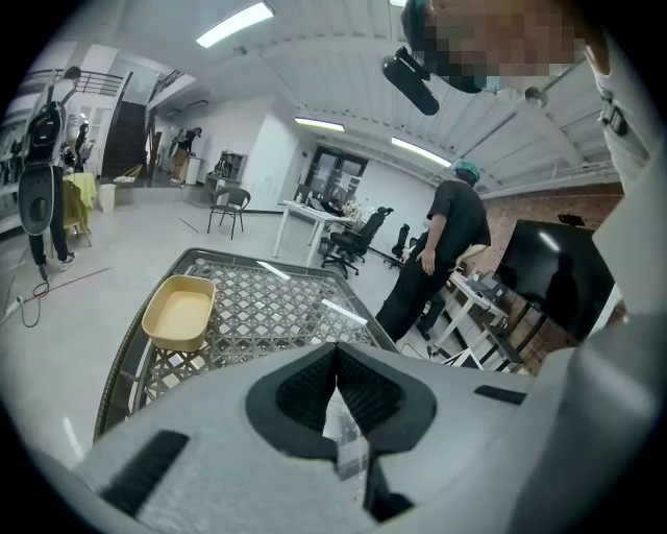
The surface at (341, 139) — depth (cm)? 375.7
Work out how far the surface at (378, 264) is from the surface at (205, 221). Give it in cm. 375.7
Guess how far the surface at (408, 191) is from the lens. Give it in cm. 406.7
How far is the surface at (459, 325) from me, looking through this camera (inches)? 80.4
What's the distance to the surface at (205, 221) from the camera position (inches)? 88.6
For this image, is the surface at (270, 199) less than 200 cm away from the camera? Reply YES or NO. NO.
